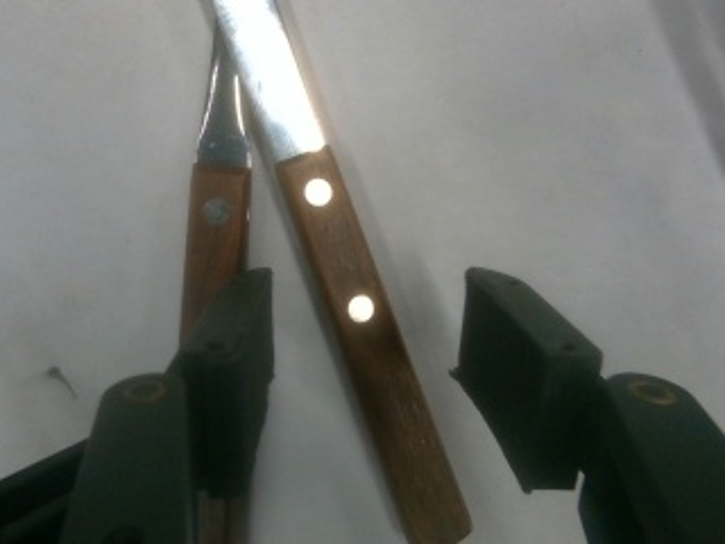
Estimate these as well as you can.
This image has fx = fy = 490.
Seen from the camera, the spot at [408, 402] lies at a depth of 11.5 centimeters.
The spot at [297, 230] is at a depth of 11.1 centimeters.
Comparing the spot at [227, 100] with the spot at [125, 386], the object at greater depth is the spot at [227, 100].
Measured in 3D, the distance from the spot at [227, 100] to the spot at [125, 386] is 7.4 centimeters.
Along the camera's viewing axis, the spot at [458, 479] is 12.9 centimeters out.
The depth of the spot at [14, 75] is 10.9 centimeters.
